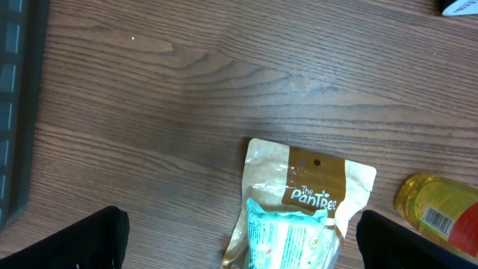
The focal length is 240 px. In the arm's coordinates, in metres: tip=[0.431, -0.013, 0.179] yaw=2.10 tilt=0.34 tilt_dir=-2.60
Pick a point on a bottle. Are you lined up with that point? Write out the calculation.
Bottle: pixel (435, 201)
Going straight down, the gripper lands at: (239, 145)
Error right in the image ≈ 0.190 m
Error up in the image ≈ -0.044 m
Image right, in the arm's axes = (cos(yaw), sin(yaw)) = (cos(2.10), sin(2.10)) = (-0.505, 0.863)
Image up, in the arm's axes = (-sin(yaw), cos(yaw)) = (-0.863, -0.505)
Move = error right × image right + error up × image up = 0.190 × (-0.505, 0.863) + (-0.044) × (-0.863, -0.505) = (-0.058, 0.186) m
Target = tip + move = (0.431, -0.013) + (-0.058, 0.186) = (0.373, 0.173) m
Distance to move = √((-0.058)² + 0.186²) = 0.195 m
Lined up (within 0.02 m)? 0.195 ≥ 0.02, so no
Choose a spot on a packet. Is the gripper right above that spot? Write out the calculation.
Packet: pixel (301, 180)
Going straight down, the gripper lands at: (239, 145)
Error right in the image ≈ 0.063 m
Error up in the image ≈ -0.029 m
Image right, in the arm's axes = (cos(yaw), sin(yaw)) = (cos(2.10), sin(2.10)) = (-0.505, 0.863)
Image up, in the arm's axes = (-sin(yaw), cos(yaw)) = (-0.863, -0.505)
Move = error right × image right + error up × image up = 0.063 × (-0.505, 0.863) + (-0.029) × (-0.863, -0.505) = (-0.007, 0.069) m
Target = tip + move = (0.431, -0.013) + (-0.007, 0.069) = (0.424, 0.056) m
Distance to move = √((-0.007)² + 0.069²) = 0.069 m
Lined up (within 0.02 m)? 0.069 ≥ 0.02, so no
